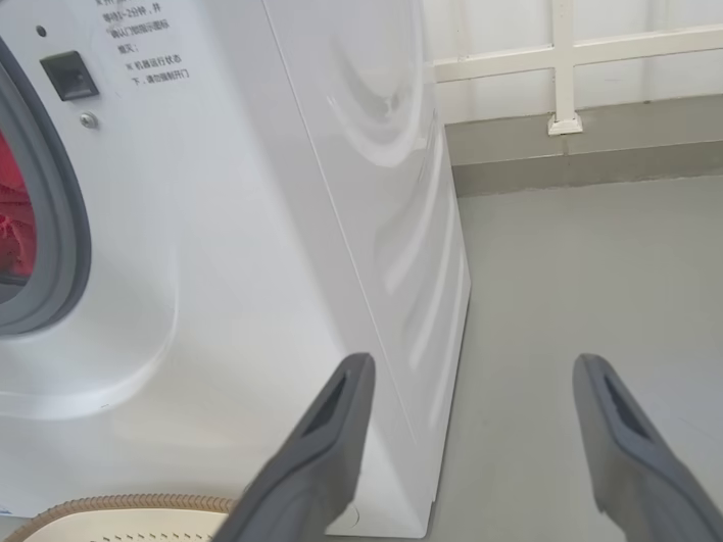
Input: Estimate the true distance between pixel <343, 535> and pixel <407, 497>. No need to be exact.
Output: 12 cm
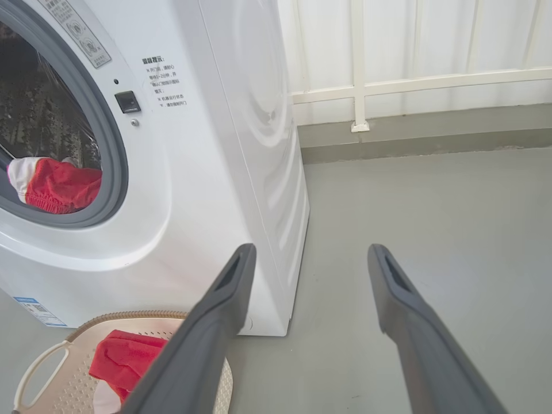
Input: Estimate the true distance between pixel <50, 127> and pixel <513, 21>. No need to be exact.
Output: 122 cm
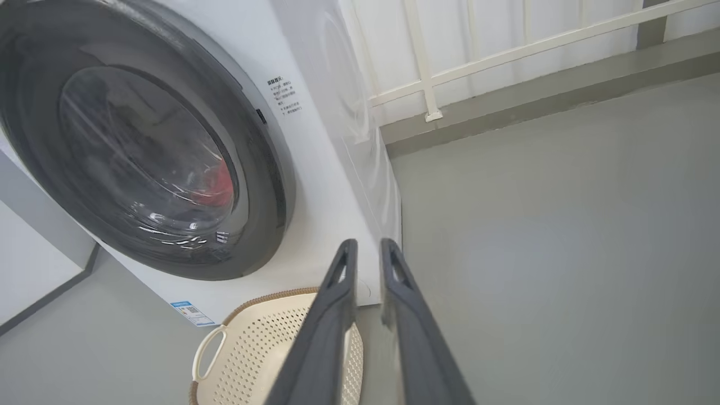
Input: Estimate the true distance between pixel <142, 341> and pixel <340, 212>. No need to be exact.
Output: 79 cm
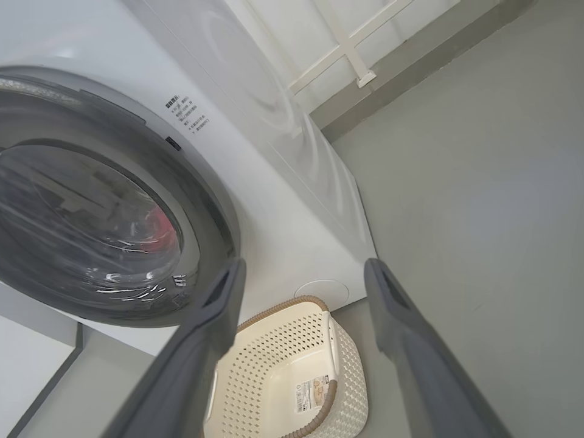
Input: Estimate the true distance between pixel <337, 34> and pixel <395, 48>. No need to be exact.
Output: 25 cm
